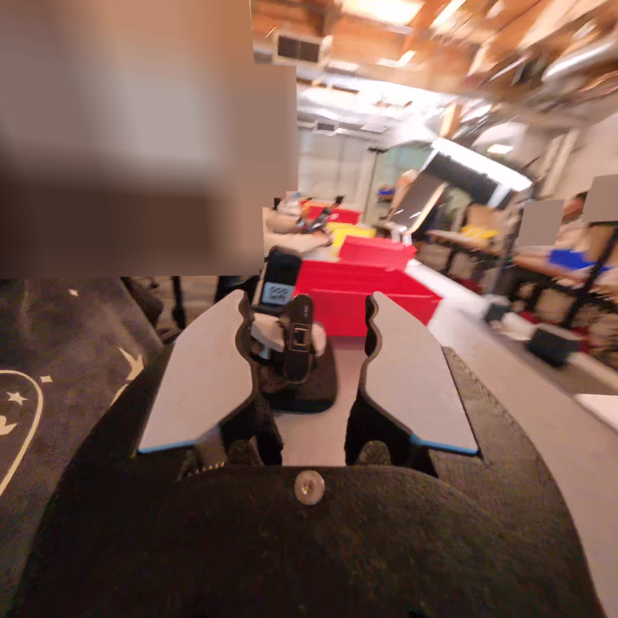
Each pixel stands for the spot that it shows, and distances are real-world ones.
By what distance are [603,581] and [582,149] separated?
21.362 ft

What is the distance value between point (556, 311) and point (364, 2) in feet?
15.104

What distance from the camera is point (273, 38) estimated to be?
3469 mm

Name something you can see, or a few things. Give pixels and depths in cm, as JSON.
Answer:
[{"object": "switch", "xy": [297, 337], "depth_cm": 21.9}]

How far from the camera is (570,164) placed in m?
4.413

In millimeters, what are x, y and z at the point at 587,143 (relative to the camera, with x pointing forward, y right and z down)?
(4201, 4519, -2683)

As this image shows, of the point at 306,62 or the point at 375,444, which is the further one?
the point at 306,62

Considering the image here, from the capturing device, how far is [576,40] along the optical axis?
3.700 meters

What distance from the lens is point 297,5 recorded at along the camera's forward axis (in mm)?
3497

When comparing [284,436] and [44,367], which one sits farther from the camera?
[284,436]

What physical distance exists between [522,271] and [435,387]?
2564mm

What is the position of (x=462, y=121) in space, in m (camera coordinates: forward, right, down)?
(4.731, 2.792, -3.415)

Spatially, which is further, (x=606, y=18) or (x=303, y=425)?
(x=606, y=18)

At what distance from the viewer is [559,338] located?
53.2 centimetres

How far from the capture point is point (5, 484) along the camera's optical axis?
0.468 ft

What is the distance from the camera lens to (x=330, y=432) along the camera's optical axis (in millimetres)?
316

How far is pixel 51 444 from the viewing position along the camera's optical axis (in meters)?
0.168

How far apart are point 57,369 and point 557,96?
6143mm
